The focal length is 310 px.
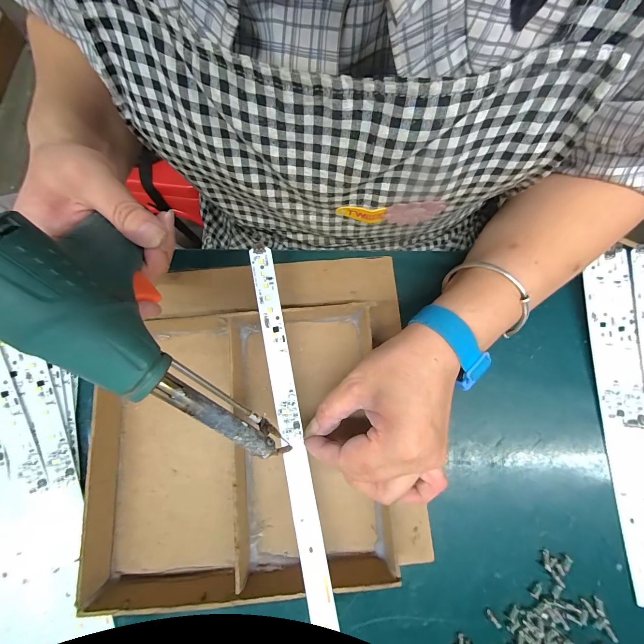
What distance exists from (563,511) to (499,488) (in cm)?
5.4

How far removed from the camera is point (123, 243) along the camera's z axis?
18.2 centimetres

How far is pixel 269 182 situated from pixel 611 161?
233 mm

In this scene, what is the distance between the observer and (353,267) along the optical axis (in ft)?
0.955

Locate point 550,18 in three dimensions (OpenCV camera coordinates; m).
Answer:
(0.089, -0.118, 0.119)

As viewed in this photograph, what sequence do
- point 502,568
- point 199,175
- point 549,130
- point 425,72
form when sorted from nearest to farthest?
1. point 425,72
2. point 549,130
3. point 199,175
4. point 502,568

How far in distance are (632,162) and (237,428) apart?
305 mm

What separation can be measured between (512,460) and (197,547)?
0.268 metres

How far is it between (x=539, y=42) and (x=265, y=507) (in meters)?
0.321

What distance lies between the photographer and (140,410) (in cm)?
26.6

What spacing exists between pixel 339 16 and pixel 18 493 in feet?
1.212

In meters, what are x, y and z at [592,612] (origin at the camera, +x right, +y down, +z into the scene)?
(0.209, 0.225, 0.237)

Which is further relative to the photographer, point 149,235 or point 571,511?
point 571,511

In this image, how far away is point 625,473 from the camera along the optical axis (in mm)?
255

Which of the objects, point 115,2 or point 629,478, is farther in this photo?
point 629,478

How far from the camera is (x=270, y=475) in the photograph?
25.3cm

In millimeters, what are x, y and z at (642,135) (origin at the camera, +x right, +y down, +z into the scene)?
(179, -104, 170)

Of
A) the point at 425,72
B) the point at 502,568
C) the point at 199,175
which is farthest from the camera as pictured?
the point at 502,568

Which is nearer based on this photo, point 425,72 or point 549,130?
point 425,72

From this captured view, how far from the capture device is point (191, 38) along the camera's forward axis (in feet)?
0.462

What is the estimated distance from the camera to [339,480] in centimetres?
26.1

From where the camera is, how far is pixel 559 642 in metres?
0.231

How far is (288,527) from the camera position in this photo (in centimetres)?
24.6
